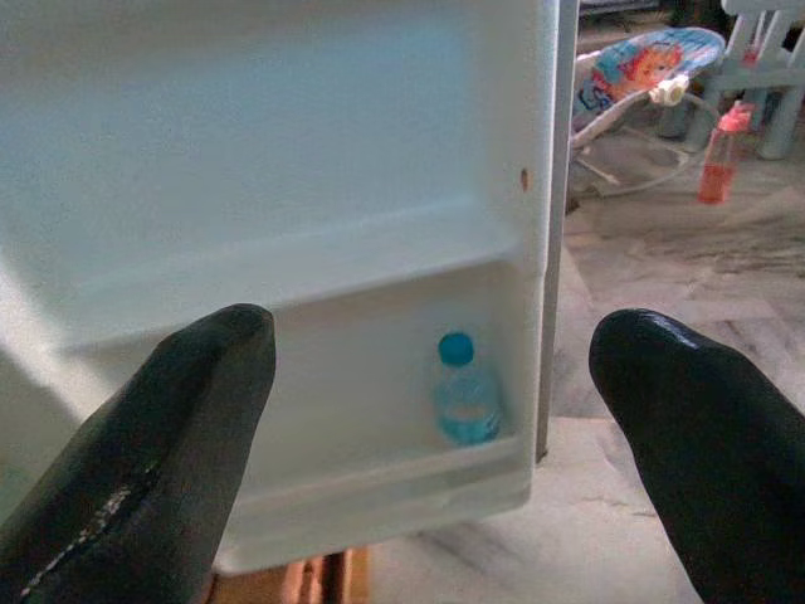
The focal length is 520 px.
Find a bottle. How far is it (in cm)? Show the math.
Location: (466, 397)
Edges: (435, 388), (497, 388)
Apparent span = 497 − 435 = 62 px
Physical span ≈ 5.7 cm
Depth = focal length × physical span ÷ apparent span = 520 × 5.7 ÷ 62 = 47.8 cm
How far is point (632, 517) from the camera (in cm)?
84.3
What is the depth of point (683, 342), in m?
0.080
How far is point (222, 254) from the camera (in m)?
0.378
